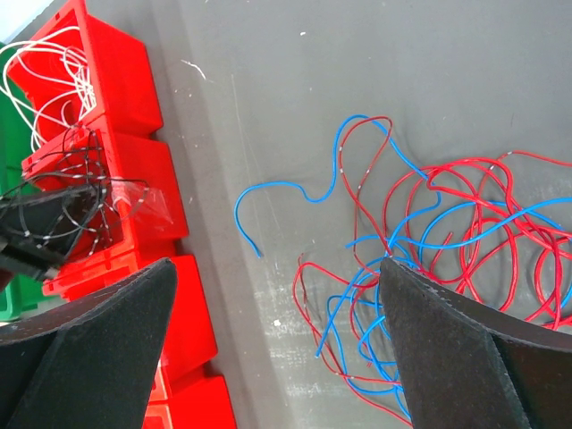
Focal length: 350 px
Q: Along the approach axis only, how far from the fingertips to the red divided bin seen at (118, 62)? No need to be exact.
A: 26 cm.
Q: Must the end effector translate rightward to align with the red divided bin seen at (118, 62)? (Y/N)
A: N.
